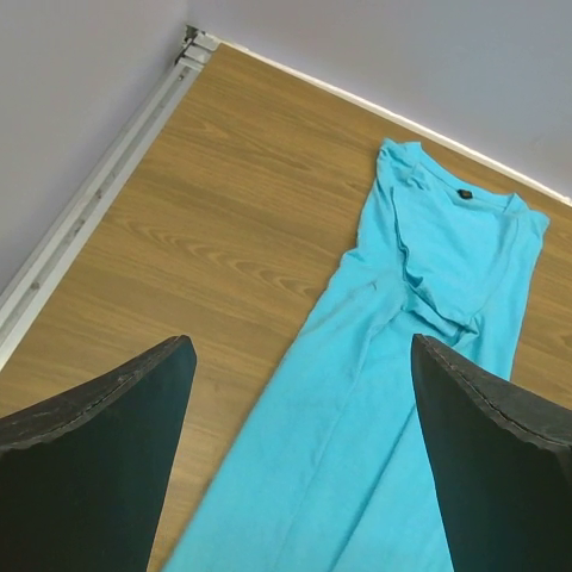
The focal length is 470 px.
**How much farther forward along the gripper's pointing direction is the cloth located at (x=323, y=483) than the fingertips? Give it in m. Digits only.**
0.050

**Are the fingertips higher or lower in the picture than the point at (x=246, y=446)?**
higher

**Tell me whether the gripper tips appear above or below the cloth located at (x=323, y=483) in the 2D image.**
above

